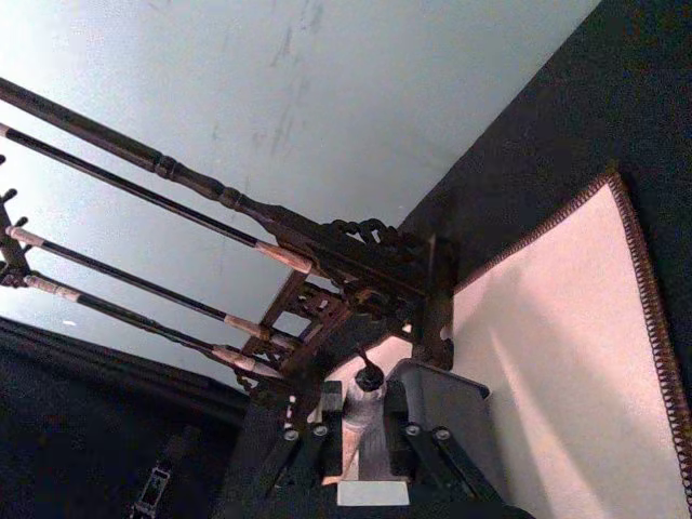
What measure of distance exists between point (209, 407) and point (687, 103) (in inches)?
43.81

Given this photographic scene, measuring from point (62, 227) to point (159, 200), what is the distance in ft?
1.65

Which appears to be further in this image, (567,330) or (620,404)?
(567,330)

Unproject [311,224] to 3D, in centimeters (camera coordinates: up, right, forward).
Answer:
(2.3, -2.0, 27.1)

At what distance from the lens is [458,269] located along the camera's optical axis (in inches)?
12.09

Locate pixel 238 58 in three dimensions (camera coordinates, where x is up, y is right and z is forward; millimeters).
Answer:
(173, -91, 365)

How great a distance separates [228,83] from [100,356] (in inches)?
35.99

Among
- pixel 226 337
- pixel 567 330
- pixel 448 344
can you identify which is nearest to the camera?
pixel 567 330

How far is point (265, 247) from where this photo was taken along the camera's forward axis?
271mm

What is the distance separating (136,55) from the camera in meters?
0.38

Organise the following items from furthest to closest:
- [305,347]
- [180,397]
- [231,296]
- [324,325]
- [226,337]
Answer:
[180,397], [226,337], [231,296], [305,347], [324,325]

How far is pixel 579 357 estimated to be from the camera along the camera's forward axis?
0.572ft

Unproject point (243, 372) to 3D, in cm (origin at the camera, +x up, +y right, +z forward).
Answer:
(-12.1, -10.7, 45.7)

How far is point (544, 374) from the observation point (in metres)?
0.19

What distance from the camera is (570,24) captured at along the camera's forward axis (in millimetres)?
289

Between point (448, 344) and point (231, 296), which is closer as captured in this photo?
point (448, 344)

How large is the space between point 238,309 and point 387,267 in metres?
0.52

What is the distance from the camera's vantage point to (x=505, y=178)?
0.30 meters

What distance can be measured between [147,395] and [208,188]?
0.96 m

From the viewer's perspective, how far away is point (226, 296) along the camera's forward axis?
2.362 feet

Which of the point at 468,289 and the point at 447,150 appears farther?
the point at 447,150

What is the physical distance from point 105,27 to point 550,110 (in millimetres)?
369

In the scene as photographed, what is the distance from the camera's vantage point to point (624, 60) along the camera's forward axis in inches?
8.89
